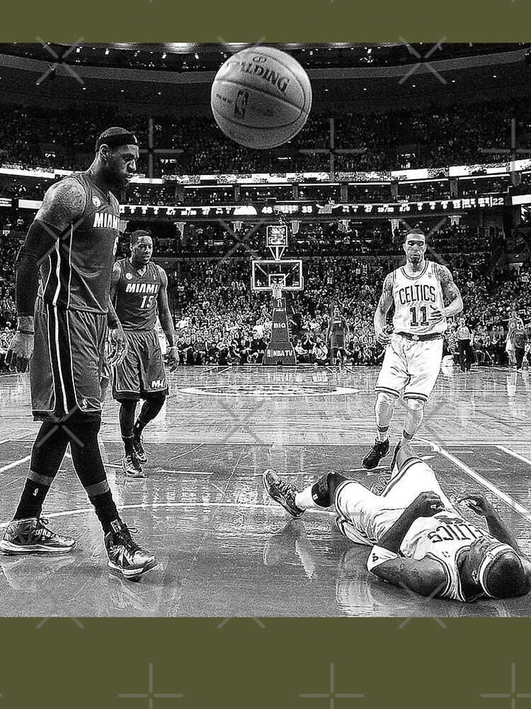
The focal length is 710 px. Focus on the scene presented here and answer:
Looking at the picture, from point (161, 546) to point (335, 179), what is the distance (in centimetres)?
3097

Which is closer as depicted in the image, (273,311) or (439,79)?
(273,311)

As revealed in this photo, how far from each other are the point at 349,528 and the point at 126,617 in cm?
124

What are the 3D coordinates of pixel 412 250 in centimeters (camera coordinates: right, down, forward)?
(117, -83, 566)

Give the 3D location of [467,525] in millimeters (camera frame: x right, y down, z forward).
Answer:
(773, 654, 2713)

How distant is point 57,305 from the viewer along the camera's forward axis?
120 inches

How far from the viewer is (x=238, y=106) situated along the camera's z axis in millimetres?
4391

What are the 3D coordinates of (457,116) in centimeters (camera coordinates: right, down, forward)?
(857, -1059, 3162)

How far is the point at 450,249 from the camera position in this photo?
30234mm

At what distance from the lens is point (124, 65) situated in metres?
29.9

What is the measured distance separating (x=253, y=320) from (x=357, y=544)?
73.6 feet

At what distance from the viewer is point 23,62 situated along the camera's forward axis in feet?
90.4

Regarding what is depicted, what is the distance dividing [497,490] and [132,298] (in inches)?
116

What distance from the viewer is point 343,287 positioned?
28641 mm

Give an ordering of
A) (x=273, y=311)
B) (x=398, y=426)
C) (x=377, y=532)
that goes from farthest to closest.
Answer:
1. (x=273, y=311)
2. (x=398, y=426)
3. (x=377, y=532)

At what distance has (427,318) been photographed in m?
5.70

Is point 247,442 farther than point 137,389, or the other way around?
point 247,442

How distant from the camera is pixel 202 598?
255cm

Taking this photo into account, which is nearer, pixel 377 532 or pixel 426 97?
pixel 377 532

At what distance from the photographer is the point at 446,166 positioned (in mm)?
31875

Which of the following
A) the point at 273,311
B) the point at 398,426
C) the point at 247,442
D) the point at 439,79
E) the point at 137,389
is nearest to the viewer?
the point at 137,389

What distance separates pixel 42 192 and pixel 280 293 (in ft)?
45.0

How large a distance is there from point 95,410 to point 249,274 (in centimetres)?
2669
